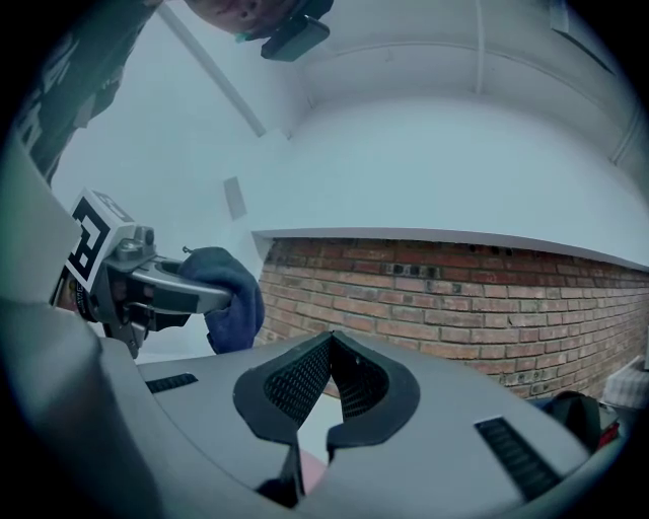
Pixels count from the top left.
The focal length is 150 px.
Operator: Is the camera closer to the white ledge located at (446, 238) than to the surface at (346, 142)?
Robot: yep
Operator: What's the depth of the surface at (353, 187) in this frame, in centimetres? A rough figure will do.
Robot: About 65 cm.
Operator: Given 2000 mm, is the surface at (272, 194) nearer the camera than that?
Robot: yep
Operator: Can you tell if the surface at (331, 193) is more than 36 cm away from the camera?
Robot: yep
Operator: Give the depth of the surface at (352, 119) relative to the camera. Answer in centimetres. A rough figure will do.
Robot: Estimated at 94 cm.
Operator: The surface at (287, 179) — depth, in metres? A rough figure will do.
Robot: The surface at (287, 179) sits about 0.85 m away.
